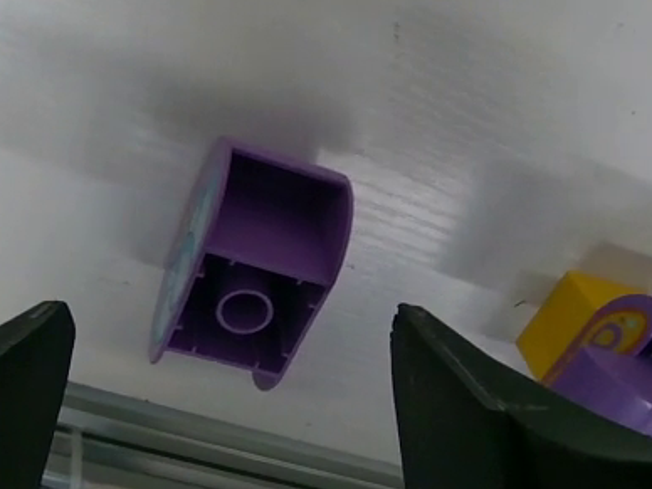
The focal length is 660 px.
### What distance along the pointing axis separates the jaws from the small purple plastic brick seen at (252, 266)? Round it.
Approx. 1 centimeter

